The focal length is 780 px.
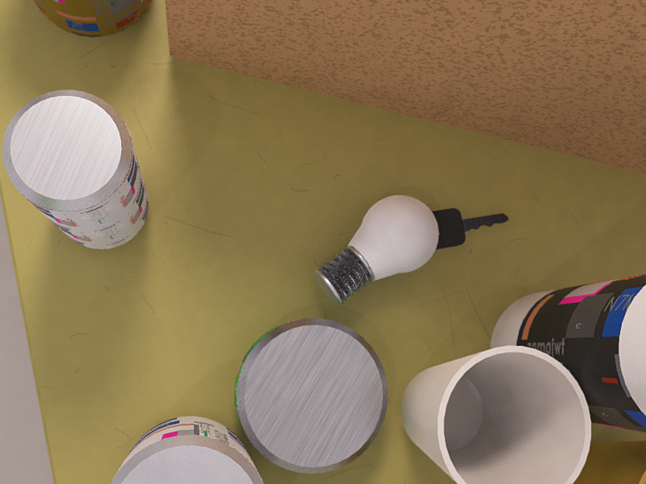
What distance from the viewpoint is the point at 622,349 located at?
1.098 feet

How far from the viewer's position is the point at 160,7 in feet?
1.575

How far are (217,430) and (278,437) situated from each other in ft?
0.137

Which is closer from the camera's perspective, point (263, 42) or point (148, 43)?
point (263, 42)

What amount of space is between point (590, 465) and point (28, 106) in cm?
35.9

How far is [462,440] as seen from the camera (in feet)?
1.539

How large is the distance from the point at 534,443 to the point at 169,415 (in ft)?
0.666

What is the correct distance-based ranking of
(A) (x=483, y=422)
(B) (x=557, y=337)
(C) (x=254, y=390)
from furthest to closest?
(A) (x=483, y=422) > (C) (x=254, y=390) > (B) (x=557, y=337)

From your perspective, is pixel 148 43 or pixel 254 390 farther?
pixel 148 43

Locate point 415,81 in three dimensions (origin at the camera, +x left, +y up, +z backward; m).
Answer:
(-0.052, 0.091, -0.441)

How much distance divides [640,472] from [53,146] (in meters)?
0.322

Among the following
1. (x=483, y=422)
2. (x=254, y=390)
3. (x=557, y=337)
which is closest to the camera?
(x=557, y=337)

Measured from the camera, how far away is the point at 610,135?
0.463 m

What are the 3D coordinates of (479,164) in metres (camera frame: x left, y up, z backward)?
(-0.100, 0.049, -0.500)

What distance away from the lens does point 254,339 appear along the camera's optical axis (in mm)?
461

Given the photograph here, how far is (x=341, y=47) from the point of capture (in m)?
0.416

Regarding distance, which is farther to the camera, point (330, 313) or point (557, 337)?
point (330, 313)

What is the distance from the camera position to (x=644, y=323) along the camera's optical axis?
1.056 feet

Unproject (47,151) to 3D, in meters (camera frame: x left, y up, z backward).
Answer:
(0.115, 0.038, -0.325)

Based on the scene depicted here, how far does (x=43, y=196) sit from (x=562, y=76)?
10.17 inches

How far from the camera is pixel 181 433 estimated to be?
13.88 inches

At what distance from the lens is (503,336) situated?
18.38 inches

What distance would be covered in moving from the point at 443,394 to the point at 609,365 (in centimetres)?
7.5
